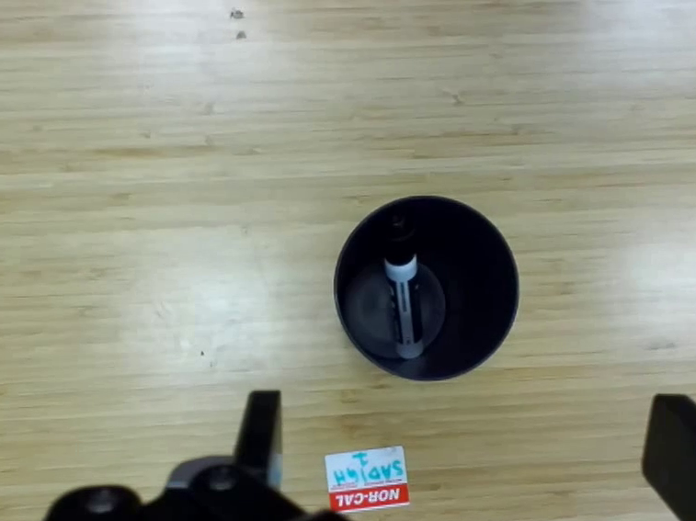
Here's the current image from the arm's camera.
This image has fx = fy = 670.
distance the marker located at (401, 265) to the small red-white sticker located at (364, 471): 15.6 cm.
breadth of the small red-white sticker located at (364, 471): 5.2 cm.
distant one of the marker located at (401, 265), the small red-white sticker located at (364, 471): The small red-white sticker.
